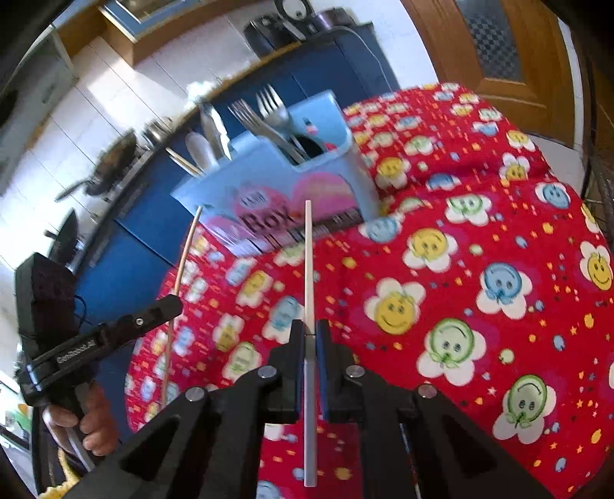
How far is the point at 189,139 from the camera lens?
0.696ft

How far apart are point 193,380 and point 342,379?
0.201 metres

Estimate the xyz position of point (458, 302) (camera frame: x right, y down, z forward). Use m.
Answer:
(0.091, 0.021, 0.120)

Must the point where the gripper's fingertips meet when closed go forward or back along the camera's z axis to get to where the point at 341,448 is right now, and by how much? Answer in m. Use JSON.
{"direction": "back", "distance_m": 0.024}

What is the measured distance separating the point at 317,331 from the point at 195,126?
79.5 cm

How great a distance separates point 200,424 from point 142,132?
1246 mm

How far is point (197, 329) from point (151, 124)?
109.4 centimetres

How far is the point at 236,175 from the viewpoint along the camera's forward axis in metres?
0.180

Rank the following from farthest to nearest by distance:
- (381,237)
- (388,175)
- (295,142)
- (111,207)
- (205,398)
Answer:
(111,207) > (388,175) > (295,142) > (381,237) > (205,398)

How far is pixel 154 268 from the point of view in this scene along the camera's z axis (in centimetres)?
68.4

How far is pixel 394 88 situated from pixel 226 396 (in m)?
1.649

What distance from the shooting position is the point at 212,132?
0.688 feet

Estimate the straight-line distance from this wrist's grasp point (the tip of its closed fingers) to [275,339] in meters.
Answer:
0.061

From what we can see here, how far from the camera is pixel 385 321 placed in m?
0.141

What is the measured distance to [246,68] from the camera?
0.596m

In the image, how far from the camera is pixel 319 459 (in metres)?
0.107

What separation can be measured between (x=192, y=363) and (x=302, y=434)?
0.517 feet

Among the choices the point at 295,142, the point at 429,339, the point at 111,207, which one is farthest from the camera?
the point at 111,207

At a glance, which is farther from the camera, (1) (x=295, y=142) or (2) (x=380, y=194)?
(2) (x=380, y=194)

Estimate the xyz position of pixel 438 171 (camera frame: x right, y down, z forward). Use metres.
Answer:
(0.129, -0.095, 0.194)

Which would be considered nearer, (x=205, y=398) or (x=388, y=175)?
(x=205, y=398)

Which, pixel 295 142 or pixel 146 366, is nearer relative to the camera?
pixel 295 142

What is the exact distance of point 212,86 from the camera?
57.8 centimetres

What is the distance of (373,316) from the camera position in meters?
0.147

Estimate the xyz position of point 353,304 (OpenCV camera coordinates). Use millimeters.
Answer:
(32, 27, 160)

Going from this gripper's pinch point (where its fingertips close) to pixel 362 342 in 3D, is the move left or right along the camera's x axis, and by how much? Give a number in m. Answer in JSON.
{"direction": "right", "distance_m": 0.034}

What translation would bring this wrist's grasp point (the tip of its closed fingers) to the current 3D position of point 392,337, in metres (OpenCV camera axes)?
(0.051, 0.007, 0.003)
